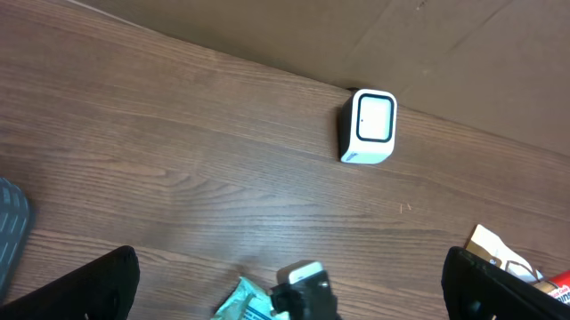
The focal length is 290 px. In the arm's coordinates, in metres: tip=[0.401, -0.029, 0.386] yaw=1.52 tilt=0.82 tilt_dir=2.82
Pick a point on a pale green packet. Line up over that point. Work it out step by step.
Pale green packet: at (246, 306)
Where the gripper would land: (215, 257)
Gap right in the image ≈ 0.051 m
Gap up in the image ≈ -0.070 m
Image right, in the arm's axes = (cos(yaw), sin(yaw)) = (cos(1.52), sin(1.52)) = (0.051, 0.999)
Image up, in the arm's axes = (-sin(yaw), cos(yaw)) = (-0.999, 0.051)
Move = gap right × image right + gap up × image up = 0.051 × (0.051, 0.999) + (-0.070) × (-0.999, 0.051) = (0.073, 0.047) m
Target = tip + move = (0.401, -0.029) + (0.073, 0.047) = (0.474, 0.018) m
Length of the move = √(0.073² + 0.047²) = 0.087 m
Lined up to begin with (within 0.02 m)? 0.087 ≥ 0.02, so no
